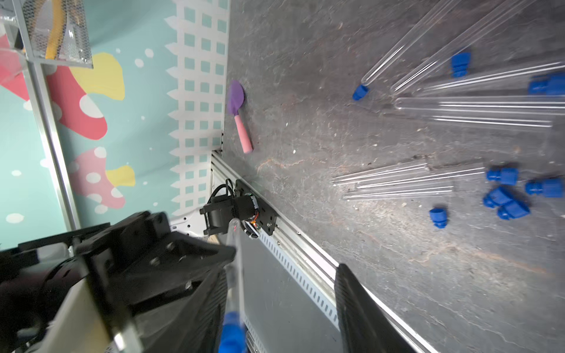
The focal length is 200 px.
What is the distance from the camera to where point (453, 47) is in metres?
0.22

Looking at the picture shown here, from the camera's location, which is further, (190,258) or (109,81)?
(109,81)

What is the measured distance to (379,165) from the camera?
0.992ft

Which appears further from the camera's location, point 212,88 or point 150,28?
point 212,88

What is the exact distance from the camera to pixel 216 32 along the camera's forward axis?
0.64m

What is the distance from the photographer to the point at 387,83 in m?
0.28

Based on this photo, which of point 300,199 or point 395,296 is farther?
point 300,199

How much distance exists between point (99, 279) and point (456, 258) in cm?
36.9

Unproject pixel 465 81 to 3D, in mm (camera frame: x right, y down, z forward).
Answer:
(209, -93, 220)

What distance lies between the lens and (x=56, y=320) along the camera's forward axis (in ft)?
0.34

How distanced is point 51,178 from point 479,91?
86.7 centimetres

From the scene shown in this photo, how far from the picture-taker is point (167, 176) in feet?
2.31

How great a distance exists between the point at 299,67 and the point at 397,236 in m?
0.33

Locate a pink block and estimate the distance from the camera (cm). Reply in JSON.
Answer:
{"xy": [243, 134], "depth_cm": 54.5}

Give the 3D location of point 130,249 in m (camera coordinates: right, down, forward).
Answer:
(-0.123, 0.061, 0.165)

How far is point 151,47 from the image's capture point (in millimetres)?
547

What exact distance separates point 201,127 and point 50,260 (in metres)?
0.60

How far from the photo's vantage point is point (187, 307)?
74mm
